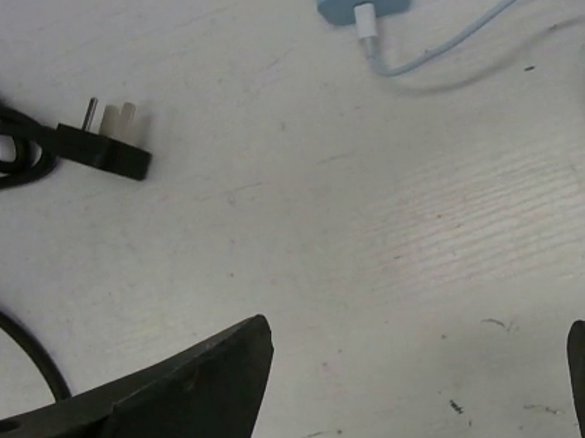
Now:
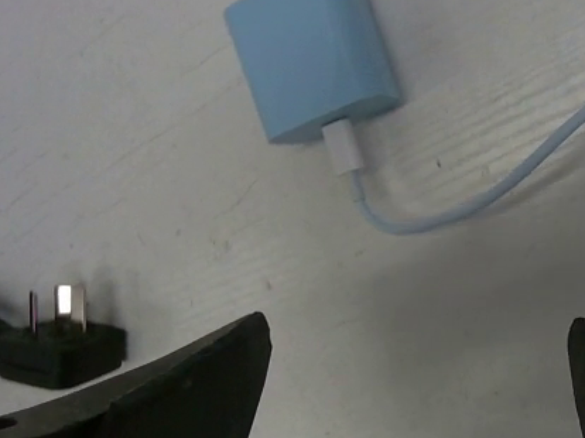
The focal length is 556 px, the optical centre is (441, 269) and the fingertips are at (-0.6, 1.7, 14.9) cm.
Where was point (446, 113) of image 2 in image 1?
[436, 22]
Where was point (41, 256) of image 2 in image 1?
[95, 89]
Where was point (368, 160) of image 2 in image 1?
[381, 37]
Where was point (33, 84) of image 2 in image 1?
out of view
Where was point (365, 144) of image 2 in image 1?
[378, 32]
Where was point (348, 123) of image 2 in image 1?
[374, 6]
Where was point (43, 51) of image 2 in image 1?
out of view
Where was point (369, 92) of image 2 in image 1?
out of view
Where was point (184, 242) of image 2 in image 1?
[222, 88]
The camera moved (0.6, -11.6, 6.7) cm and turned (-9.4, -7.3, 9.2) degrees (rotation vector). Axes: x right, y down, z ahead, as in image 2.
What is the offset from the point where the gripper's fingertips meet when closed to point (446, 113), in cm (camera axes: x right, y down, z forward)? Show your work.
Match in image 1: (436, 22)
Lens distortion: small
Without the rotation = (436, 22) rotated by (9.4, 7.3, -9.2) degrees = (459, -99)
Parallax in y = -99 − 113 = -212 px
Pixels from centre = -99 − 269 = -368 px
Depth = (focal length × move down − pixels from centre × move ahead) / parallax = (556 × (-11.6) − (-368) × 6.7) / (-212) = (-6449.6 − (-2465.6)) / (-212) = -3984 / (-212) = 18.8 cm
Right of the camera = (x − centre x) × depth / focal length = (446 − 441) × 18.8 / 556 = 0.2 cm
Down from the camera = (y − centre y) × depth / focal length = (113 − 269) × 18.8 / 556 = -5.3 cm
From the fingertips = (right, down, depth) − fingertips = (0.2, -5.3, 18.8) − (-0.6, 1.7, 14.9) = (0.8, -7.0, 3.9) cm
Is that point where the fingertips would close? no
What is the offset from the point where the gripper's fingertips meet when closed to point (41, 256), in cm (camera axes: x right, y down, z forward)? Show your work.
Match in image 1: (95, 89)
Lens distortion: small
Without the rotation = (95, 89) rotated by (9.4, 7.3, -9.2) degrees = (139, 53)
Parallax in y = 53 − 256 = -203 px
Pixels from centre = 53 − 269 = -216 px
Depth = (focal length × move down − pixels from centre × move ahead) / parallax = (556 × (-11.6) − (-216) × 6.7) / (-203) = (-6449.6 − (-1447.2)) / (-203) = -5002.4 / (-203) = 24.6 cm
Right of the camera ≈ -18.0 cm
Down from the camera ≈ -0.6 cm
From the fingertips = (right, down, depth) − fingertips = (-18.0, -0.6, 24.6) − (-0.6, 1.7, 14.9) = (-17.4, -2.3, 9.7) cm
Is that point where the fingertips would close? no
